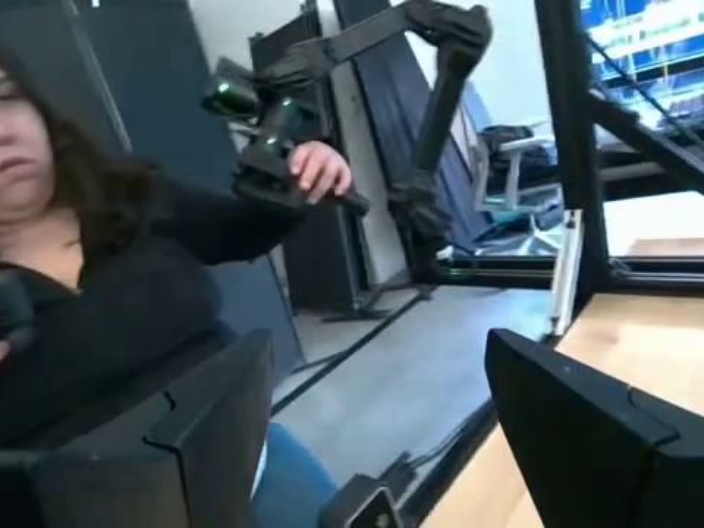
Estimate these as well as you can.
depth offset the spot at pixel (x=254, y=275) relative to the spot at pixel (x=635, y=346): 1.73 m
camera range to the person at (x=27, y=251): 0.47 m
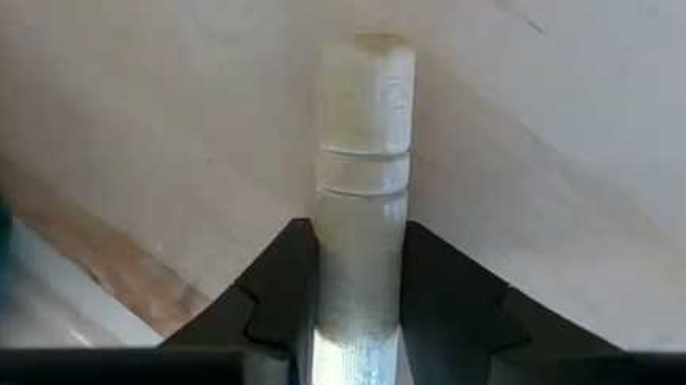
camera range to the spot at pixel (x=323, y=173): 0.10 m
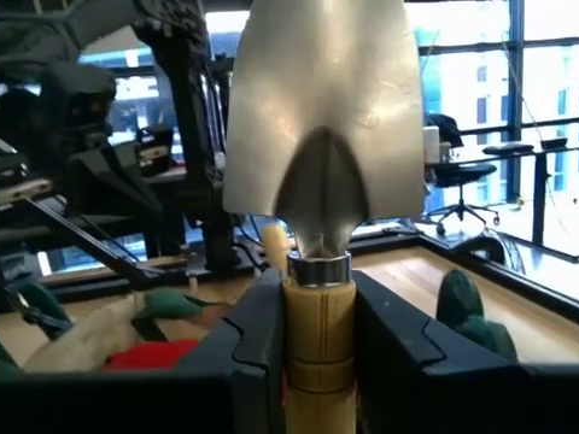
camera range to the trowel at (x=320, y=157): 0.09 m
